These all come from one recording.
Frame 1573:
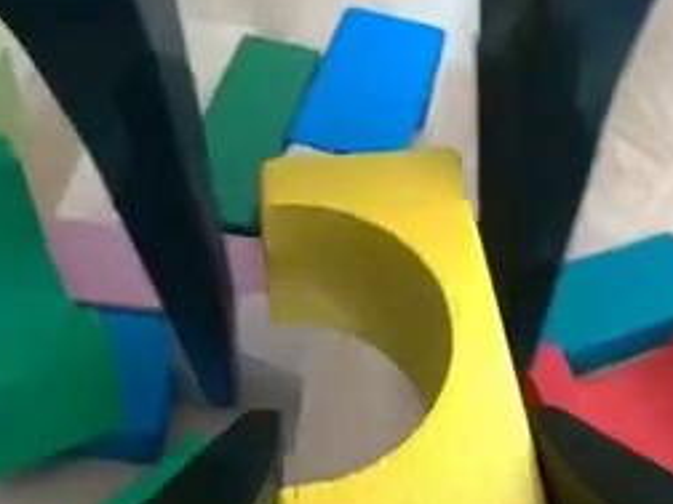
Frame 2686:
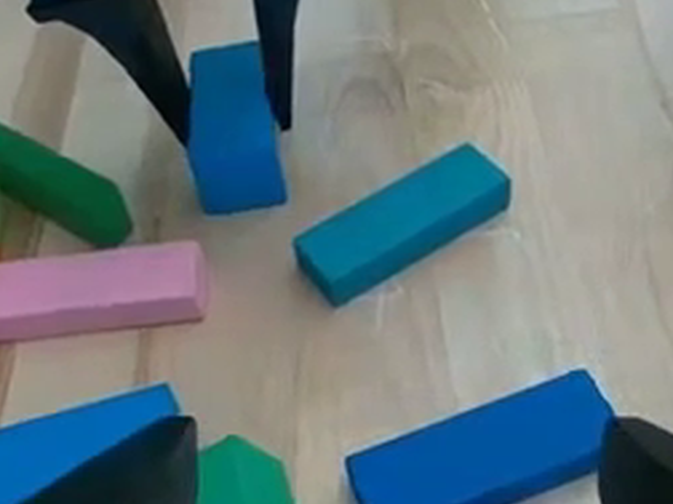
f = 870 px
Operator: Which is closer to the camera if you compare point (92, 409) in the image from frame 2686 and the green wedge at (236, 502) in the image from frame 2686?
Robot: the green wedge at (236, 502) in the image from frame 2686
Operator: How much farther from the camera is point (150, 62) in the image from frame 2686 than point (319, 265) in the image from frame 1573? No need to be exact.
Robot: 164 mm
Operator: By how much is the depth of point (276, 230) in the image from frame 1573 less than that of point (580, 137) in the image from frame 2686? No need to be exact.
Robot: 195 mm
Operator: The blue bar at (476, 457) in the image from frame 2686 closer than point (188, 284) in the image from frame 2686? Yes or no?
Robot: yes
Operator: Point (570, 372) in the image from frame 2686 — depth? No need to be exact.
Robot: 254 mm
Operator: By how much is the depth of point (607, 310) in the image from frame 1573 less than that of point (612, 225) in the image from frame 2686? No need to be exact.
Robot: 85 mm
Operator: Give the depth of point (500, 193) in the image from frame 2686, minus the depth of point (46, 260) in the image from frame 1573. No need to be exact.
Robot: 122 mm
